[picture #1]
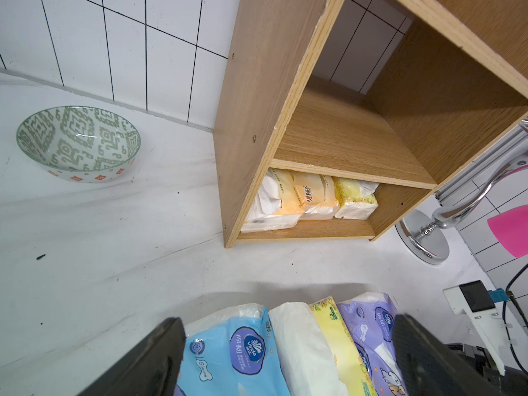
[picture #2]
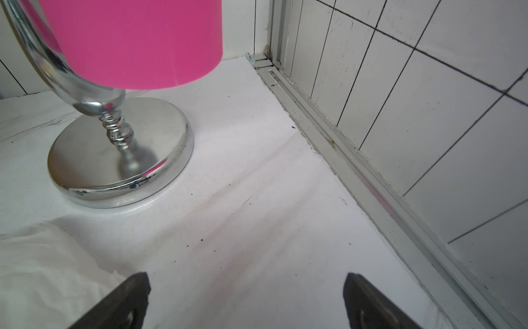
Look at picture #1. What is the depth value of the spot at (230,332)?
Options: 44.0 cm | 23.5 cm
23.5 cm
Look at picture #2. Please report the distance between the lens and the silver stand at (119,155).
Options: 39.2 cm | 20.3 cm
20.3 cm
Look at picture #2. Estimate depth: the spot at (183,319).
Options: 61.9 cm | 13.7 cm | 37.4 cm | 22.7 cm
13.7 cm
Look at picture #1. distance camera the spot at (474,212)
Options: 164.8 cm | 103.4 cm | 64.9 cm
64.9 cm
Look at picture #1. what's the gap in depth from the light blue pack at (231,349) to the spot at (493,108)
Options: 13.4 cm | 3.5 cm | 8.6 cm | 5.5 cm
5.5 cm
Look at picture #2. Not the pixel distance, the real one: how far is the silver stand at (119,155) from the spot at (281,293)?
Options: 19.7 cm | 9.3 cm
19.7 cm
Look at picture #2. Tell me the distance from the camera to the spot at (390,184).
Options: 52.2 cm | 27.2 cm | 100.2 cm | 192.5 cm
27.2 cm
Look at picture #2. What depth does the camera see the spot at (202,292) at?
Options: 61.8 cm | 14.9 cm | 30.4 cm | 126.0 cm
14.9 cm
